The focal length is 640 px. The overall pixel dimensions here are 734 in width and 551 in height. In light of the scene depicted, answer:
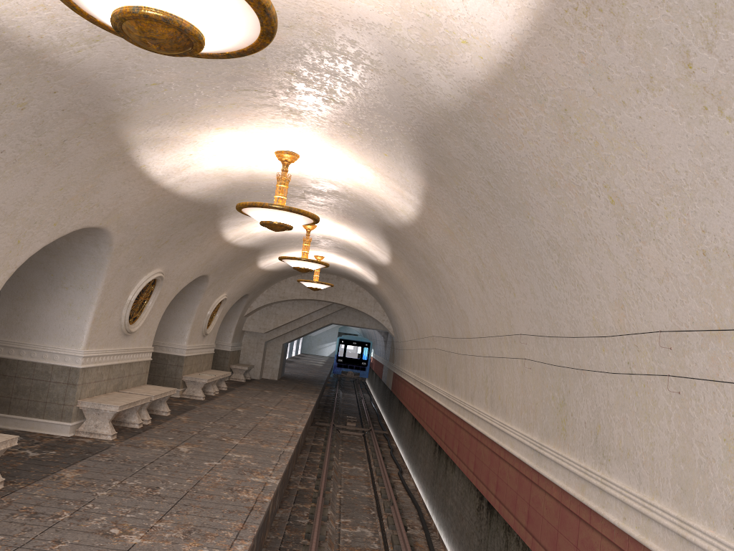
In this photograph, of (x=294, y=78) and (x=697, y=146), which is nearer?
(x=697, y=146)

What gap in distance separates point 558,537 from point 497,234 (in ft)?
8.32

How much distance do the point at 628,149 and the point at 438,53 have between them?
1405mm

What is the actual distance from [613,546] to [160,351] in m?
12.8

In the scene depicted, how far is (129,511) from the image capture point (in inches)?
239

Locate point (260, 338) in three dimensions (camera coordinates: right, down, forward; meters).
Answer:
(-3.91, 2.33, 23.33)

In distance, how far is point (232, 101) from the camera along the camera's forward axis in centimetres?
603

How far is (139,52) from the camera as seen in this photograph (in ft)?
16.0

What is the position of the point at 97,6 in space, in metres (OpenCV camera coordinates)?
(-1.15, -1.15, 2.72)

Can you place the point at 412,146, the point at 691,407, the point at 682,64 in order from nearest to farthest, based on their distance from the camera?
the point at 682,64 < the point at 691,407 < the point at 412,146

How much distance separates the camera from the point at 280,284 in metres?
21.9

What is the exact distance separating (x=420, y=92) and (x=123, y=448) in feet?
22.1

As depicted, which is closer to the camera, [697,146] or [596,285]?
[697,146]

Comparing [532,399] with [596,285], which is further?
[532,399]

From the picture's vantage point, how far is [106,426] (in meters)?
9.23

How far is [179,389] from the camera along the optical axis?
1501 cm

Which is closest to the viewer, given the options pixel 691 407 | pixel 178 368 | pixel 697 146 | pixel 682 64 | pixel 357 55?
pixel 682 64

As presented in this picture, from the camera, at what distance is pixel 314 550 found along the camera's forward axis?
318 inches

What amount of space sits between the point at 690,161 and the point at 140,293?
964 centimetres

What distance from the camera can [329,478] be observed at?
13150 millimetres

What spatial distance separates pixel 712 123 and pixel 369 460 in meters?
14.8

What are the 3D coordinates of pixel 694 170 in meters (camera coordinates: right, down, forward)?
(1.38, -0.44, 2.68)

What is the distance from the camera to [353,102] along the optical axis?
18.0ft
